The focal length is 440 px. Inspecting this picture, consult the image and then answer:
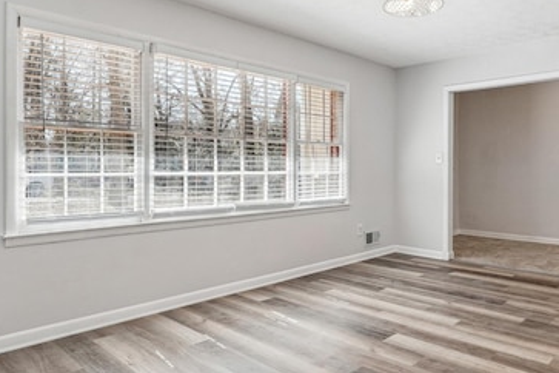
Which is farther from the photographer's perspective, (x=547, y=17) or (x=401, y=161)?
(x=401, y=161)

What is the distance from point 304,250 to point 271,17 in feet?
7.60

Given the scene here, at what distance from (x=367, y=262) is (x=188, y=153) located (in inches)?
101

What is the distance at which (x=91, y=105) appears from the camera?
3140 mm

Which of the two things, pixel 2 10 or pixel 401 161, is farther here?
pixel 401 161

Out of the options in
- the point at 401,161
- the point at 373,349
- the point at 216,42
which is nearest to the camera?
the point at 373,349

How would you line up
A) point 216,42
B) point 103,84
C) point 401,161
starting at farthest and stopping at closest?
point 401,161
point 216,42
point 103,84

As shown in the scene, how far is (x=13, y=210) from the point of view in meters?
2.86

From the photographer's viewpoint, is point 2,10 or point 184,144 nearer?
point 2,10

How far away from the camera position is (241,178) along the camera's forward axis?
13.3 feet

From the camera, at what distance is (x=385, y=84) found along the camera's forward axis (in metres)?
5.47

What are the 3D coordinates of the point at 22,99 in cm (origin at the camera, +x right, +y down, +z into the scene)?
(-158, -55, 290)

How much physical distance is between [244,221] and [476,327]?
2.11m

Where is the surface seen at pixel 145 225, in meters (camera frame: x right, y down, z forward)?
(-0.98, 0.28, 3.42)

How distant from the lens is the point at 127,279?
11.0ft

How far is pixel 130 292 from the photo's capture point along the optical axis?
11.1 feet

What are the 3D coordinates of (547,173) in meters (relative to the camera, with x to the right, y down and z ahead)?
(4.07, -0.20, 6.22)

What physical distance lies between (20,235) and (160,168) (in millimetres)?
1007

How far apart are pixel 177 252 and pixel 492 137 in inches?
217

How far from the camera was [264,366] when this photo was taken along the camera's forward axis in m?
2.55

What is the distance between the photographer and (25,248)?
9.60ft

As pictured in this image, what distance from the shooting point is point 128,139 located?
3341 millimetres

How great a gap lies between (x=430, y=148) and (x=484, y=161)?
226 centimetres
